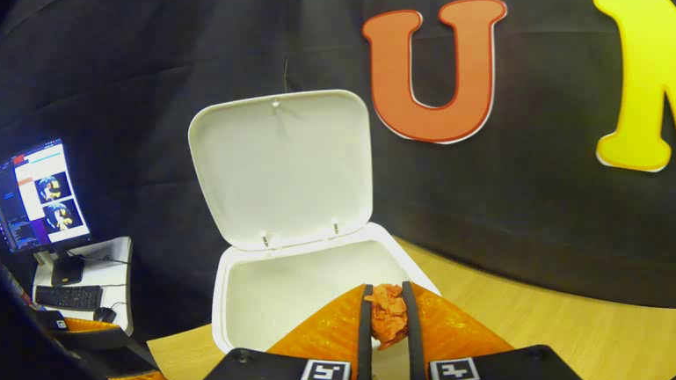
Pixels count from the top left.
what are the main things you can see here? white lidded box, gripper, crumpled orange thing, big letters, monitor, keyboard
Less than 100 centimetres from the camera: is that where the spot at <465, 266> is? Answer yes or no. yes
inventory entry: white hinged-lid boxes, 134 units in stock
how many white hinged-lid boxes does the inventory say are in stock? 134 units
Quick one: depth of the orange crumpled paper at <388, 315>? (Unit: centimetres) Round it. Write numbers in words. eleven centimetres
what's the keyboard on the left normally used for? it's used for typing text and commands into a computer.
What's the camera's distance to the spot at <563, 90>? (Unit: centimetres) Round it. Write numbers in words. twenty-seven centimetres
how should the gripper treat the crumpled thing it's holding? hold it gently so it doesn't get squashed
